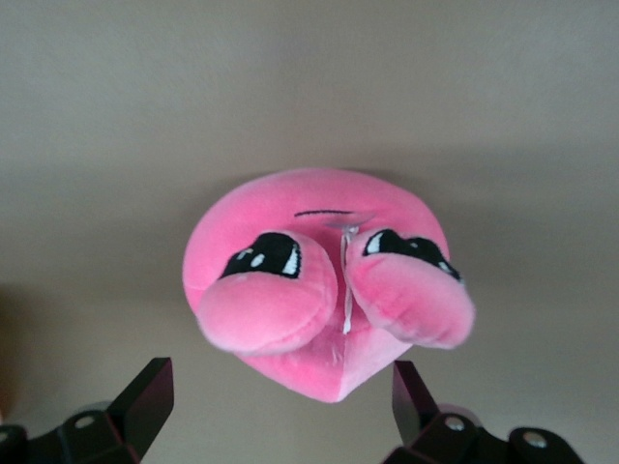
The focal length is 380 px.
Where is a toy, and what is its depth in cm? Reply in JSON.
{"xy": [319, 273], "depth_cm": 14.5}
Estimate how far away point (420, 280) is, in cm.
14.0
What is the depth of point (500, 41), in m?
0.279
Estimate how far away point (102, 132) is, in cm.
29.8
